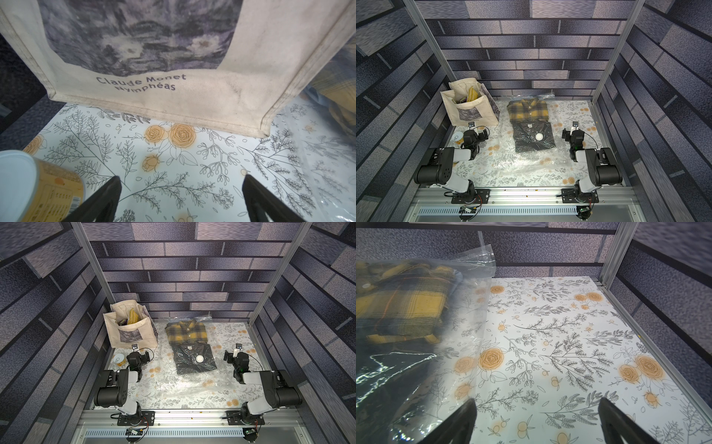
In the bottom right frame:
Operator: Does the hand have to go higher or lower in its camera image to point at the yellow plaid folded shirt located at [404, 304]?
Robot: Up.
Operator: How much reach is still needed along the approach axis to get level with the yellow plaid folded shirt located at [404, 304]? [mm]
Robot: 136 millimeters.
Operator: How far is the yellow plaid folded shirt located at [404, 304] displaced sideways from the gripper fingers? [mm]
Robot: Left: 216 millimeters.
